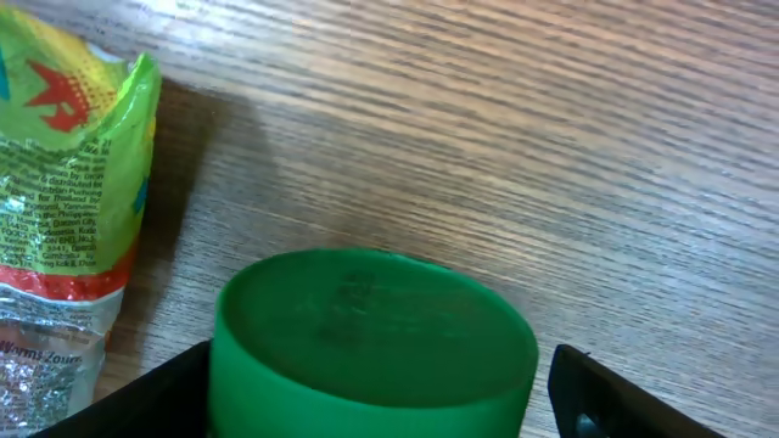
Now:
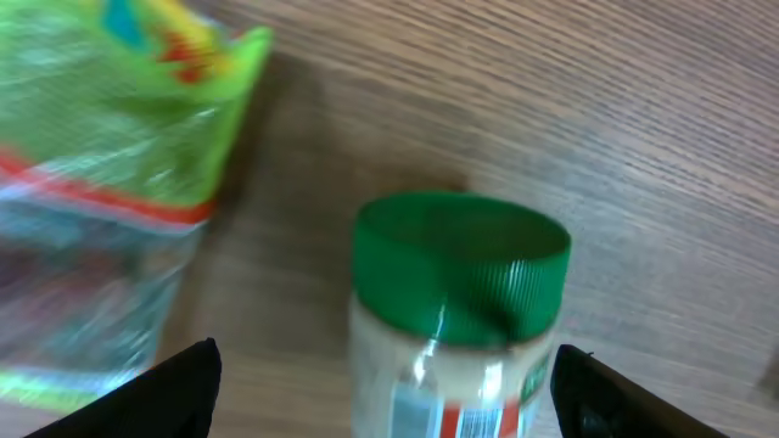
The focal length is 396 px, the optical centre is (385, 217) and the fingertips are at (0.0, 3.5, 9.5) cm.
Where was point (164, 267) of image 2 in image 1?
[73, 347]
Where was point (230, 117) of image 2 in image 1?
[124, 162]
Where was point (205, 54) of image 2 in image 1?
[100, 93]
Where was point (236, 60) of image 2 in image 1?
[121, 93]
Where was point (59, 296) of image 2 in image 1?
out of view
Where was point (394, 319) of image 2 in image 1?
out of view
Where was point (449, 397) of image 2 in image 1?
out of view
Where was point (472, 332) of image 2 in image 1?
out of view
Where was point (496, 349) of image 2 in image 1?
out of view
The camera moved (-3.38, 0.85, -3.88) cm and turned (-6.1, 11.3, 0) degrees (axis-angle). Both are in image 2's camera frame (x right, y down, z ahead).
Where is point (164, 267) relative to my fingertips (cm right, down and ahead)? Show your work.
Same point in image 1: (73, 347)
Lens distortion: small
Without the rotation = (73, 347) rotated by (6.1, -11.3, 0) degrees = (-65, 323)
Parallax in x = -65 - 164 = -229 px
Pixels from centre = -65 - 385 = -450 px
Depth = (focal length * move right - pixels from centre * move ahead) / parallax = (396 * (-3.38) - (-450) * (-3.88)) / (-229) = (-1338.48 - 1746) / (-229) = -3084.48 / (-229) = 13.5 cm
Right of the camera = (x - centre x) * depth / focal length = (164 - 385) * 13.5 / 396 = -7.5 cm
Down from the camera = (y - centre y) * depth / focal length = (267 - 217) * 13.5 / 396 = 1.7 cm
Offset = (right, down, depth) - fingertips = (-7.5, 1.7, 13.5) - (0.0, 3.5, 9.5) = (-7.5, -1.8, 4.0) cm
Between the fingers? no
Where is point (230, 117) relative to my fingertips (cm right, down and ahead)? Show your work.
Same point in image 1: (124, 162)
Lens distortion: small
Without the rotation = (124, 162) rotated by (6.1, -11.3, 0) degrees = (-15, 104)
Parallax in x = -15 - 230 = -245 px
Pixels from centre = -15 - 385 = -400 px
Depth = (focal length * move right - pixels from centre * move ahead) / parallax = (396 * (-3.38) - (-400) * (-3.88)) / (-245) = (-1338.48 - 1552) / (-245) = -2890.48 / (-245) = 11.8 cm
Right of the camera = (x - centre x) * depth / focal length = (230 - 385) * 11.8 / 396 = -4.6 cm
Down from the camera = (y - centre y) * depth / focal length = (117 - 217) * 11.8 / 396 = -3.0 cm
Offset = (right, down, depth) - fingertips = (-4.6, -3.0, 11.8) - (0.0, 3.5, 9.5) = (-4.6, -6.5, 2.3) cm
Between the fingers? no
